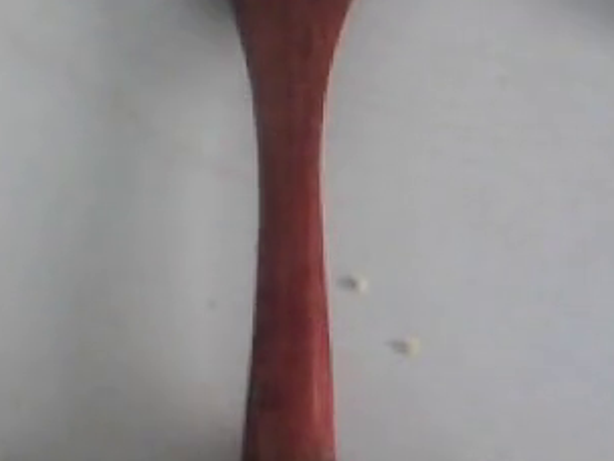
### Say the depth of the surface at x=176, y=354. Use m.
0.136 m

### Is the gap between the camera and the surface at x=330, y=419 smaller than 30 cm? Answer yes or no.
yes

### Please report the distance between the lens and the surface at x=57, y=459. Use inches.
5.1 in

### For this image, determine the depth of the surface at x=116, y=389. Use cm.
13.4 cm

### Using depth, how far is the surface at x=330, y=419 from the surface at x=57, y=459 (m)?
0.037 m

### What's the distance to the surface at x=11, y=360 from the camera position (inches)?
5.2 in

